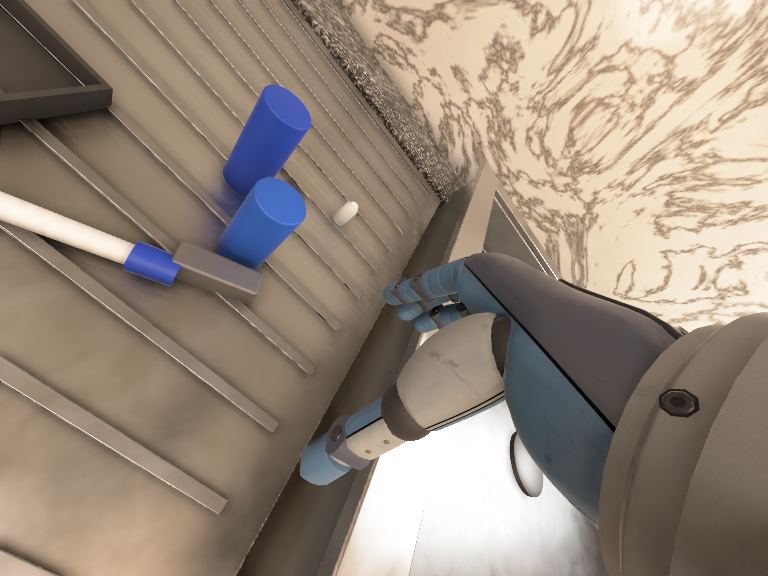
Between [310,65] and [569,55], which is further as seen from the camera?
[569,55]

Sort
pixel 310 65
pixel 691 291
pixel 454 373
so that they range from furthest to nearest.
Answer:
pixel 691 291
pixel 310 65
pixel 454 373

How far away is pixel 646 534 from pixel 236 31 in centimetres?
75.6

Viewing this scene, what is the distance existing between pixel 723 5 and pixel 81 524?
51.05 inches

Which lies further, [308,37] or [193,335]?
[308,37]

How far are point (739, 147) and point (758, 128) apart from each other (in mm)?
45

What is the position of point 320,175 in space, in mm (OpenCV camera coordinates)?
(-119, -211, 545)

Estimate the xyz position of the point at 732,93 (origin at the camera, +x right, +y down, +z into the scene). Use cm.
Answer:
(83.0, -46.3, 69.3)

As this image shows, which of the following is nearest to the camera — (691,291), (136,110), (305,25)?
(136,110)

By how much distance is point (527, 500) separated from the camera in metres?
0.692

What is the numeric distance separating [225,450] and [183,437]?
0.041 m

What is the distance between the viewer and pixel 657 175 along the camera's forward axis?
83.4cm

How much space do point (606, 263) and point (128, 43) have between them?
1.318 metres

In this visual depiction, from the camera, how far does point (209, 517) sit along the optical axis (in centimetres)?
26.6

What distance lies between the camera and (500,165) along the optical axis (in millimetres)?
963

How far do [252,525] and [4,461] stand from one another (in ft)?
0.636

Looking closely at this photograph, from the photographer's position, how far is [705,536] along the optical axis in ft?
0.100

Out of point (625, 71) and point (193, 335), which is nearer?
point (193, 335)

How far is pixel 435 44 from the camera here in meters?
0.834

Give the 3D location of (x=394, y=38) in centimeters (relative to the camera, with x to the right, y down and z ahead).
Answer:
(3.1, -73.6, 85.9)

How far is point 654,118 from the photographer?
2.512ft

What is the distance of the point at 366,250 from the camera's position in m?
0.556

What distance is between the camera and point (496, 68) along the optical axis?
2.684ft
